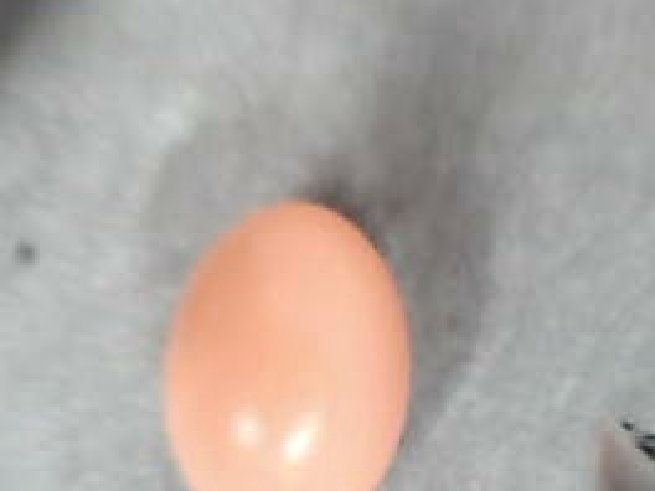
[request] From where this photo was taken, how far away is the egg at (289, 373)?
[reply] Approximately 18.2 cm.
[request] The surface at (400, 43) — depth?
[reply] 22.6 cm, roughly.
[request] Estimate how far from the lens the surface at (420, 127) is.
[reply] 22.3 cm.
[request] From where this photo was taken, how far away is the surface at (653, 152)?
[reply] 21.8 cm from the camera.
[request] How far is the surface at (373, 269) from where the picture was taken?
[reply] Around 19.3 cm.
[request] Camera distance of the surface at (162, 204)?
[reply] Close to 22.7 cm.
